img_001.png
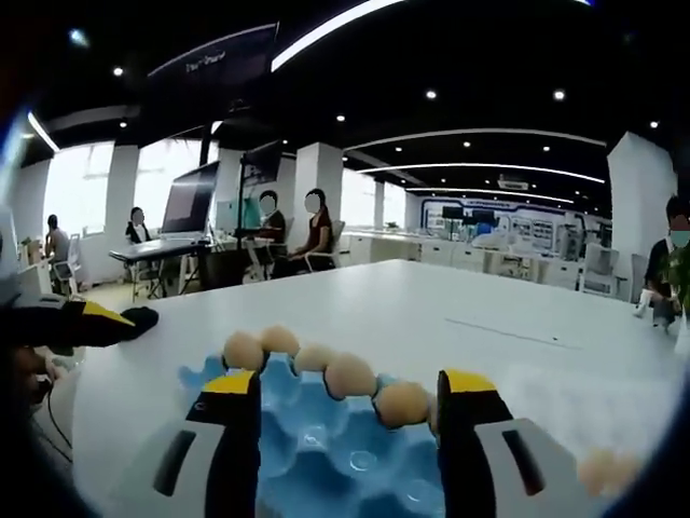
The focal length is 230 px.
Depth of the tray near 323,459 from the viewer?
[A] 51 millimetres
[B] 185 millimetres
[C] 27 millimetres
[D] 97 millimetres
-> [D]
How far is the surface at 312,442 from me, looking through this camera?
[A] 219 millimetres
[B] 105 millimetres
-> [B]
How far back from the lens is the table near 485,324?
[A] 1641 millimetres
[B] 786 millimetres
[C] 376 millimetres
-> [C]
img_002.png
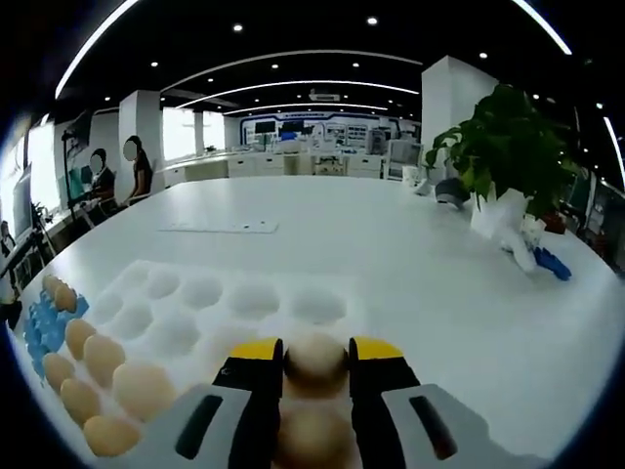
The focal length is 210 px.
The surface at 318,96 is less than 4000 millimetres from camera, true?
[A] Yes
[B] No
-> [B]
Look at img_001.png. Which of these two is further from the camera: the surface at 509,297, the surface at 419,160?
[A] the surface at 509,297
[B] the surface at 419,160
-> [B]
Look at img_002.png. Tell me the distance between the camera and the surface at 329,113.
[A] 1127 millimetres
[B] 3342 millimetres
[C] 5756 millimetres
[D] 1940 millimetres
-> [C]
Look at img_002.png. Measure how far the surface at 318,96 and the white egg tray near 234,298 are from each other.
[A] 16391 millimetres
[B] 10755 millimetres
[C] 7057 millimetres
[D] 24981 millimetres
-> [C]
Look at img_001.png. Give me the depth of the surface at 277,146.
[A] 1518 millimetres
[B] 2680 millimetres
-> [A]
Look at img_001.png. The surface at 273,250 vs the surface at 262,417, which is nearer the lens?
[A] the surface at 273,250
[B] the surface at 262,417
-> [B]
